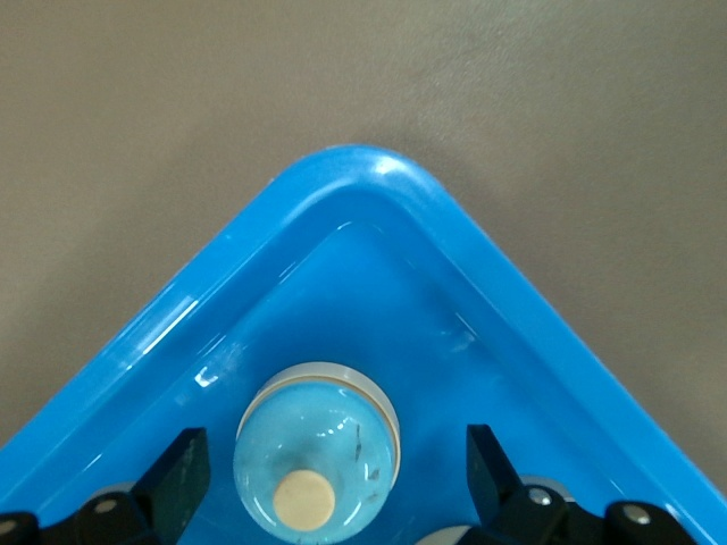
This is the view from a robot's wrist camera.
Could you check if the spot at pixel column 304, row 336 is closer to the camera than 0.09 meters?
No.
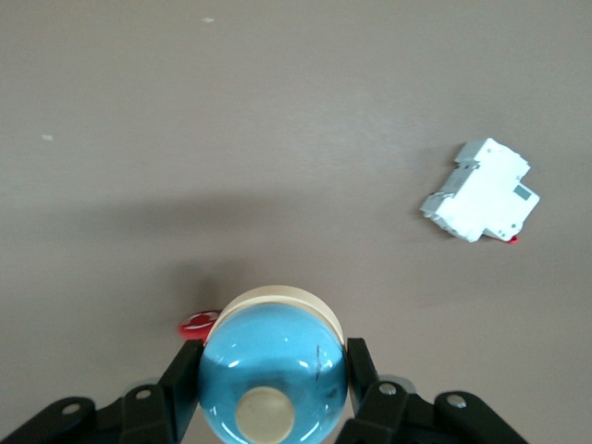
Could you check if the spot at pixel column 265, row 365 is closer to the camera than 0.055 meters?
No.
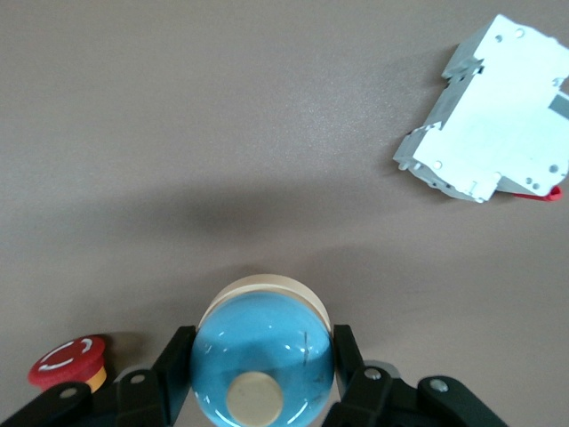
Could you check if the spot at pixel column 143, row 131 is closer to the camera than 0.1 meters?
No.
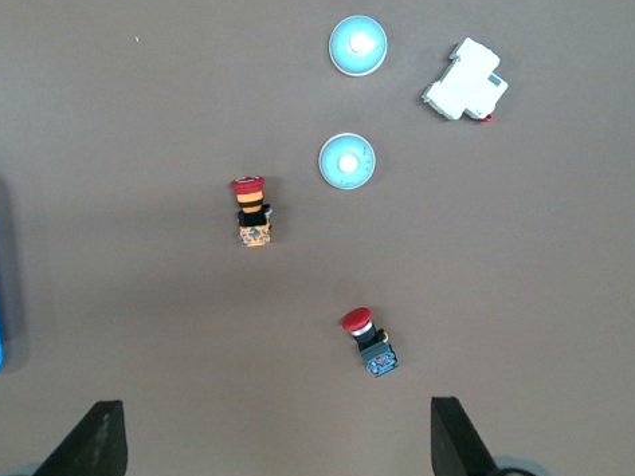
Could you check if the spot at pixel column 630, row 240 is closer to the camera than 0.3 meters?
No.
